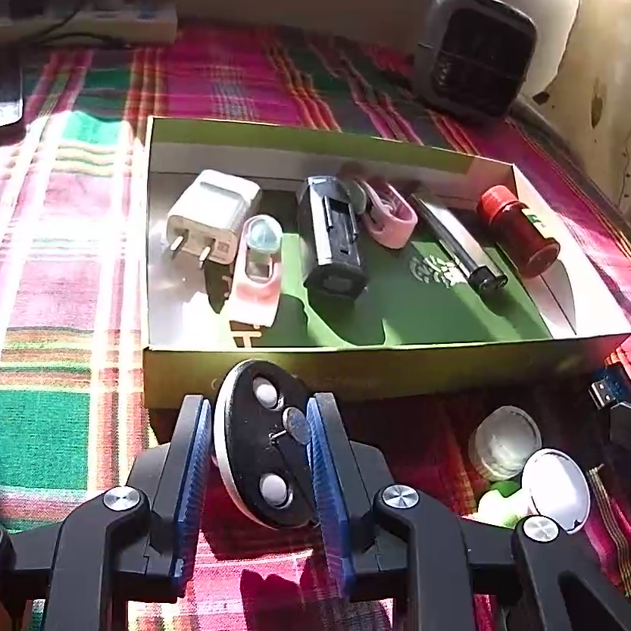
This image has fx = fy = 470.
The white charger measures 32 mm across.
In this image, the depth of the red bottle is roughly 243 mm.
